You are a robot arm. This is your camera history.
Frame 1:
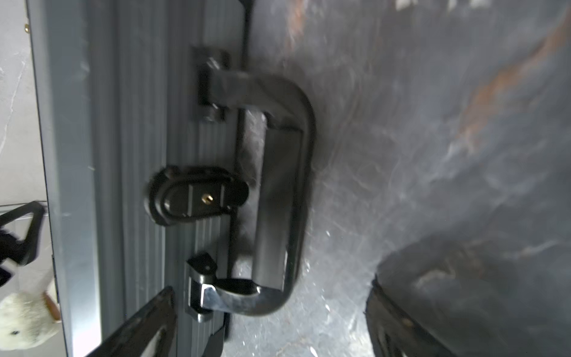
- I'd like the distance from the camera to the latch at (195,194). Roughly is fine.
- about 115 mm
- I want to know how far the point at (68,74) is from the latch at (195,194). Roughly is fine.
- about 70 mm
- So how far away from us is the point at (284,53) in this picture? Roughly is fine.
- about 130 mm
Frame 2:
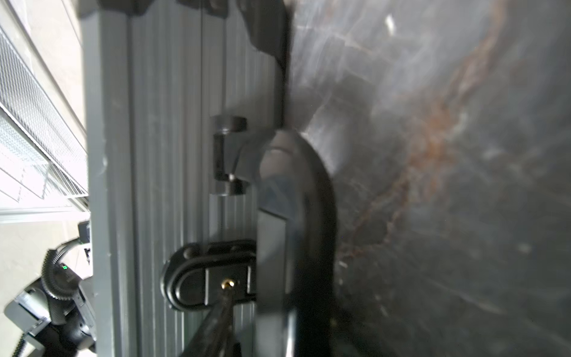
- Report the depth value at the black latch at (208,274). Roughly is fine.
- about 96 mm
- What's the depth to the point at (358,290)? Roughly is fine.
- about 77 mm
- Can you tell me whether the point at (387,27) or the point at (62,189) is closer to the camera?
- the point at (387,27)
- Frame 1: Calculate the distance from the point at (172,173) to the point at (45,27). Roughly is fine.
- about 68 mm
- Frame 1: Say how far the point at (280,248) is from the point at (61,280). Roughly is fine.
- about 110 mm
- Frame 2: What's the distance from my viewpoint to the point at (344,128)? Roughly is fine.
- about 83 mm
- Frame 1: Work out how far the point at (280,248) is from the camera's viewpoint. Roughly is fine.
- about 118 mm
